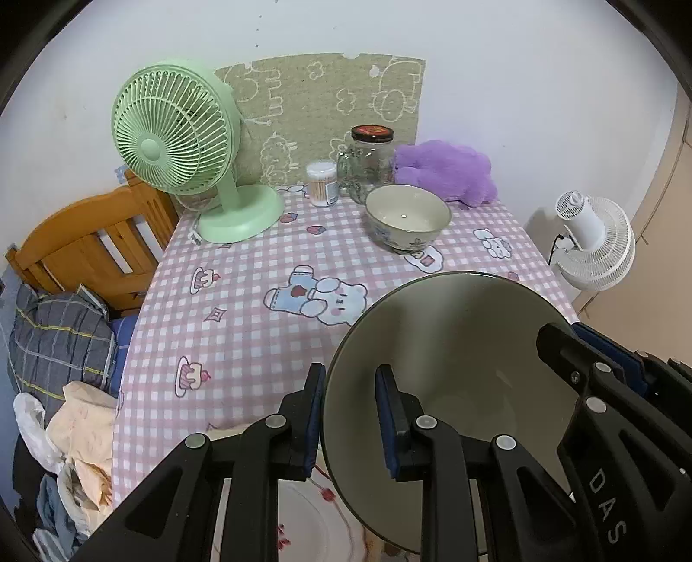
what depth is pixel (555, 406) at about 9.5 cm
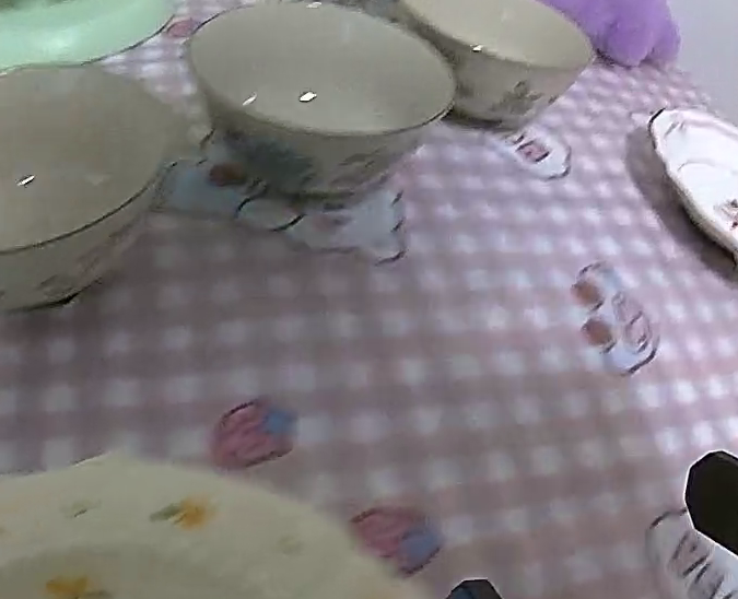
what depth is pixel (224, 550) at about 17.6 cm
